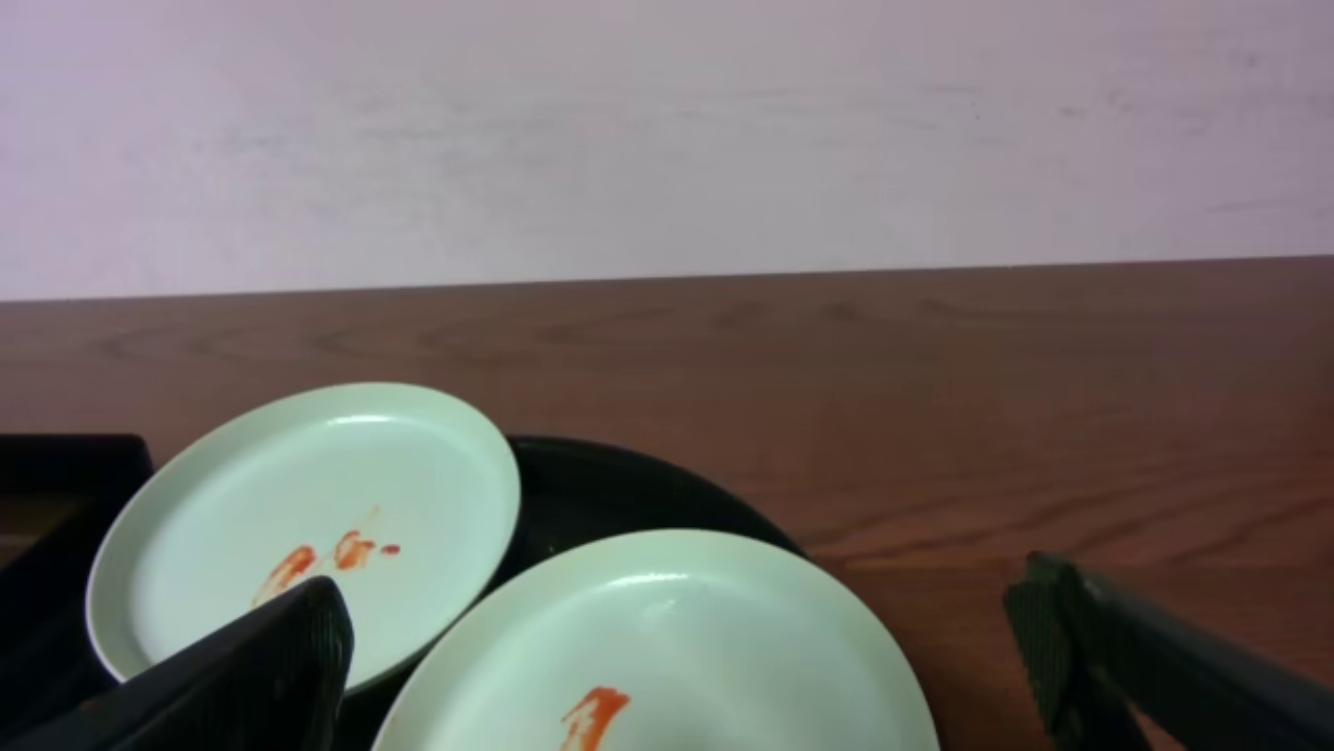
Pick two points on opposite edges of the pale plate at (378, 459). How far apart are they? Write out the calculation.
Physical size ≈ 18.0 cm
Opposite edges: (116, 525), (508, 543)
Size in pixels = √((508 − 116)² + (543 − 525)²) = 392 px
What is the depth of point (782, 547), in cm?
30.6
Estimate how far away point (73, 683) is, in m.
0.275
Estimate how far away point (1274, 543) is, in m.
0.308
